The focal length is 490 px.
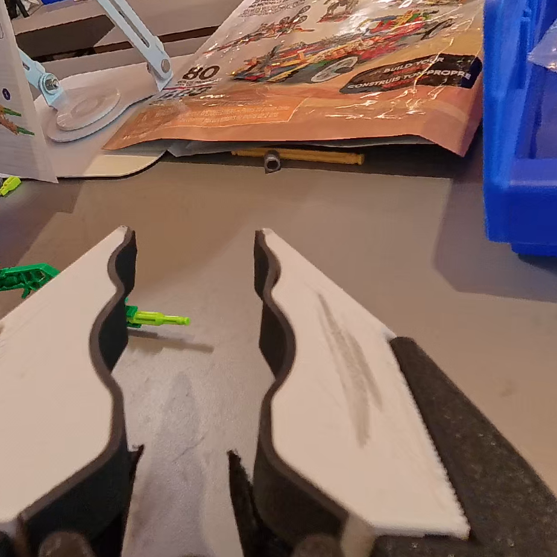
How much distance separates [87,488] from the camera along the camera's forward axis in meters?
0.06

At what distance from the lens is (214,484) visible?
174 mm

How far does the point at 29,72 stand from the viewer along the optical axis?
1.382 feet

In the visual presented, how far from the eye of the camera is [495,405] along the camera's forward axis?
0.17 meters

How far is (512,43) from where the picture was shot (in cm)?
16.8

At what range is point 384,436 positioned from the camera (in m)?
0.08

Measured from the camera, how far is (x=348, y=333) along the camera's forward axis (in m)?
0.10

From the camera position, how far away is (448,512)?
0.07 metres

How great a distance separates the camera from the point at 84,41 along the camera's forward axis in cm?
57.4

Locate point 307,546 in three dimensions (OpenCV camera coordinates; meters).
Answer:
(0.003, 0.033, 0.060)
